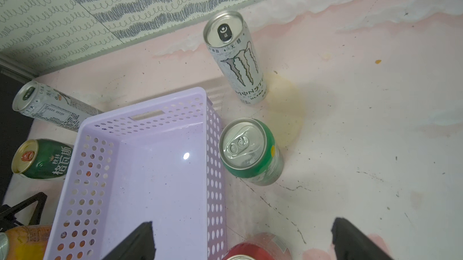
### Estimate the left/right move needed to align the gripper with the green can near (x=41, y=157). [centimeters] Tell me briefly.
It's 33.0 cm to the left.

### In the wrist cam view, is the orange can near (x=20, y=259) up or down from where the gripper points, and by how much? [centimeters] Tell me briefly.
Nudge it 19.9 cm down.

### What's the fingertip-to-target distance if the target is the basket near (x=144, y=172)? [centimeters] Tell me briefly.
About 33.6 cm straight-line.

